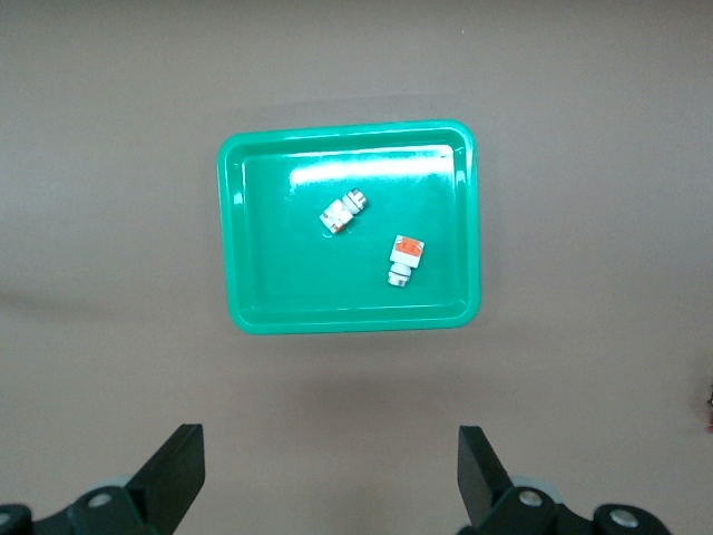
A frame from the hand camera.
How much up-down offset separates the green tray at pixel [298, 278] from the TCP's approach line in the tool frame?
1.7 cm up

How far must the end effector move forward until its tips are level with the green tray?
43.2 cm

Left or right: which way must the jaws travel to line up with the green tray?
Left

